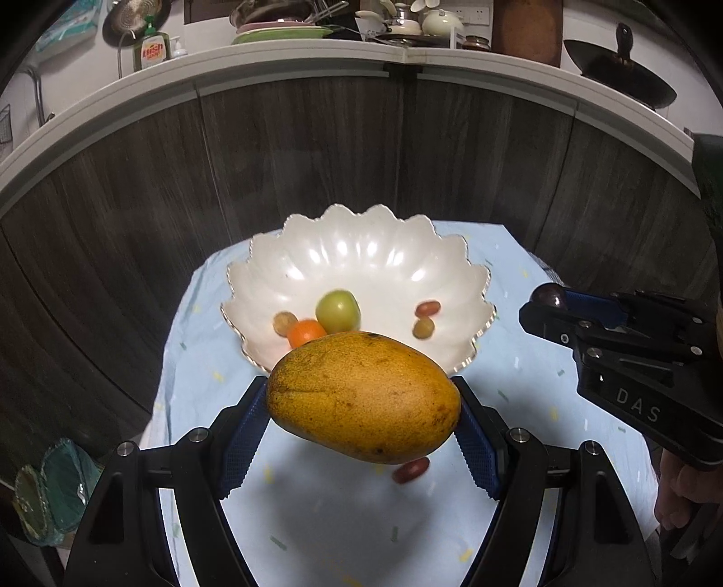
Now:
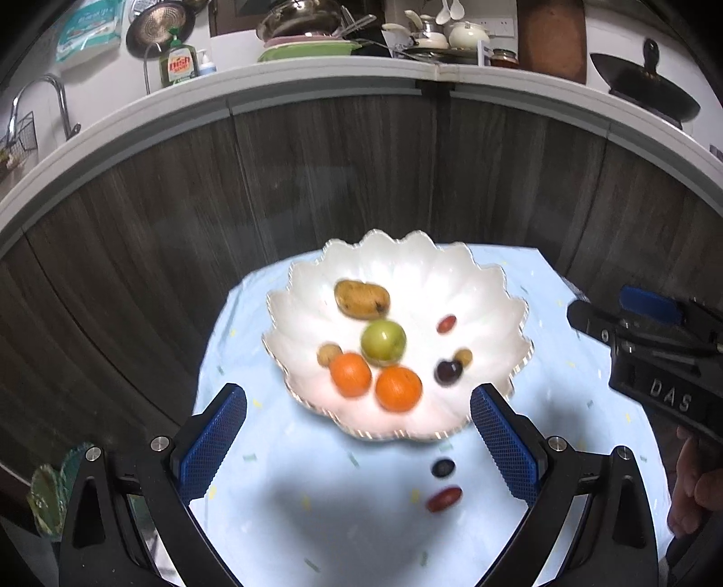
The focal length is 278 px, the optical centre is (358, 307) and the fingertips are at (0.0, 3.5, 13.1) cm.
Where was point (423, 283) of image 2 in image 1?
[384, 254]
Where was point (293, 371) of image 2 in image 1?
[251, 339]
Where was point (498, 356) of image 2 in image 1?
[460, 322]
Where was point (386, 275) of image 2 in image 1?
[347, 246]
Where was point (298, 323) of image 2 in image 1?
[257, 294]
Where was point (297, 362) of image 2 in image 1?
[255, 330]
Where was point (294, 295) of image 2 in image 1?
[254, 267]
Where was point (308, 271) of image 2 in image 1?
[269, 244]
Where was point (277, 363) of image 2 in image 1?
[236, 331]
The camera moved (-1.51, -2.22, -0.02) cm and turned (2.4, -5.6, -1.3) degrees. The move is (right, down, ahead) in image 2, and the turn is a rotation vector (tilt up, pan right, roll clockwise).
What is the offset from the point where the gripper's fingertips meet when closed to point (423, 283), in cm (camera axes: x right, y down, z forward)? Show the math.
Same point in image 1: (384, 254)
Lens distortion: small
Without the rotation = (384, 254) rotated by (-2.4, 5.6, 1.3) degrees = (413, 266)
Disparity in y = 266 − 283 = -17 px
Pixels from centre = 266 − 307 = -41 px
Depth = (focal length × move down − pixels from centre × move ahead) / disparity = (278 × (-2.22) − (-41) × (-0.02)) / (-17) = (-617.16 − 0.82) / (-17) = -617.98 / (-17) = 36.4 cm
Right of the camera = (x − centre x) × depth / focal length = (423 − 358) × 36.4 / 278 = 8.5 cm
Down from the camera = (y − centre y) × depth / focal length = (283 − 307) × 36.4 / 278 = -3.1 cm
Offset = (right, down, depth) − fingertips = (8.5, -3.1, 36.4) − (0.0, 3.5, 13.1) = (8.5, -6.6, 23.3) cm
Between the fingers? no
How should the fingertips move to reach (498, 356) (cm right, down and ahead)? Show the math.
Same point in image 1: (460, 322)
Lens distortion: too large to triangulate
Depth by eye ≈ 26.5 cm
Right of the camera ≈ 14.8 cm
Down from the camera ≈ 5.2 cm
Offset = (right, down, depth) − fingertips = (14.8, 5.2, 26.5) − (0.0, 3.5, 13.1) = (14.8, 1.7, 13.4) cm
Between the fingers? no
